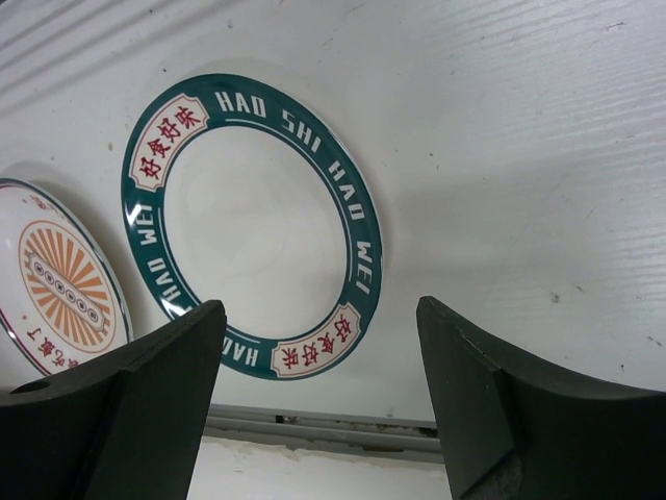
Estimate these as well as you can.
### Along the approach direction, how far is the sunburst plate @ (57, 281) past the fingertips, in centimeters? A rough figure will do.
roughly 13 cm

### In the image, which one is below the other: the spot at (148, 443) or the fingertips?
the spot at (148, 443)

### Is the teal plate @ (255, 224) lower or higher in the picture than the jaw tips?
higher

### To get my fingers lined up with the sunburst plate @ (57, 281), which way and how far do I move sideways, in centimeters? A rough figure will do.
left by 24 cm

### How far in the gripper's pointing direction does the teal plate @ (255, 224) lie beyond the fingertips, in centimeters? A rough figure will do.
roughly 9 cm

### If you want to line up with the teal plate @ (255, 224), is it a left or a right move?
left

